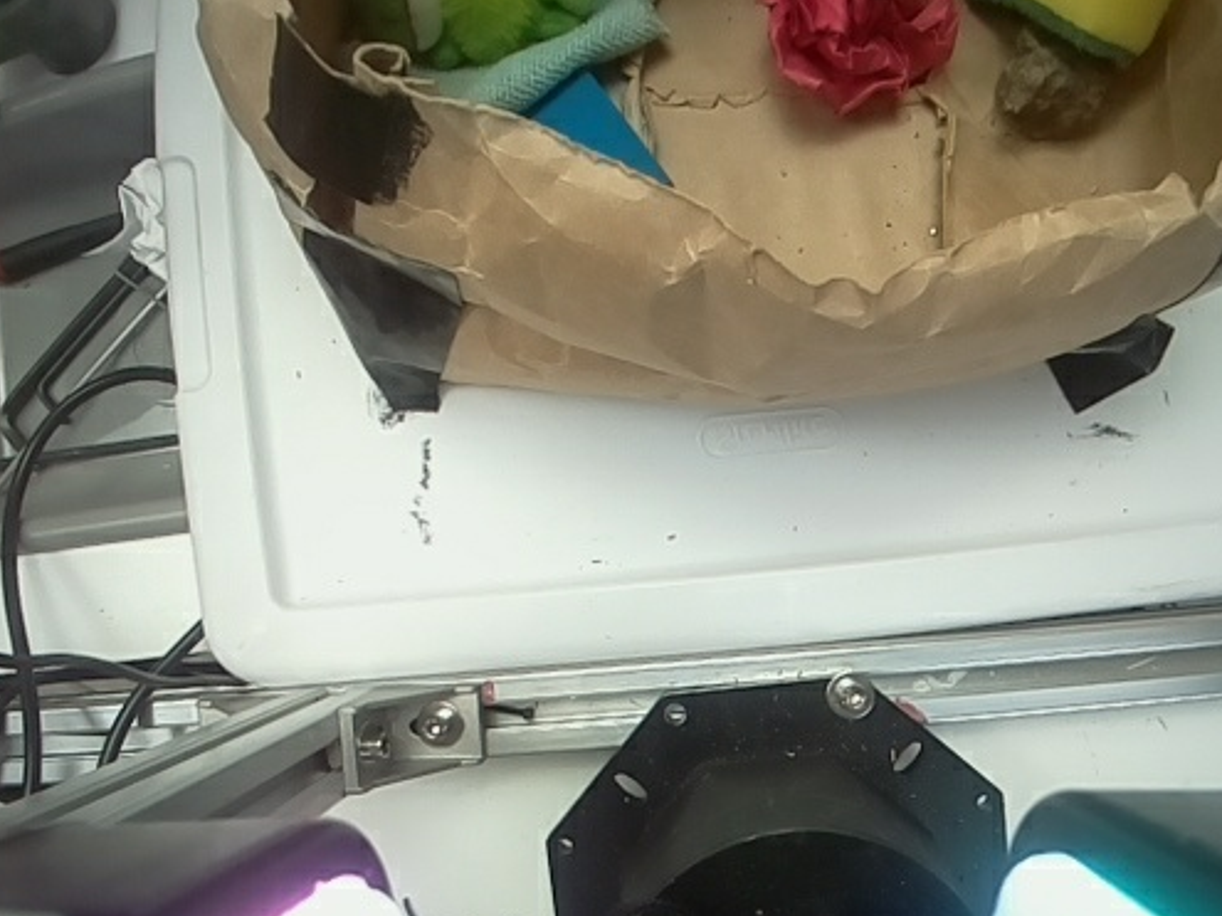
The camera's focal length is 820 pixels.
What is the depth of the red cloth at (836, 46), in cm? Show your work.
Actual size ≈ 5.8 cm
Edge pixels: (773, 46), (954, 46)
Size in pixels = 954 − 773 = 181 px
Distance from the camera = focal length × actual size / size in pixels = 820 × 5.8 / 181 = 26.3 cm
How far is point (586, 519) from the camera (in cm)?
30.6
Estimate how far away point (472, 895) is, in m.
0.330
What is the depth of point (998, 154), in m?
0.277
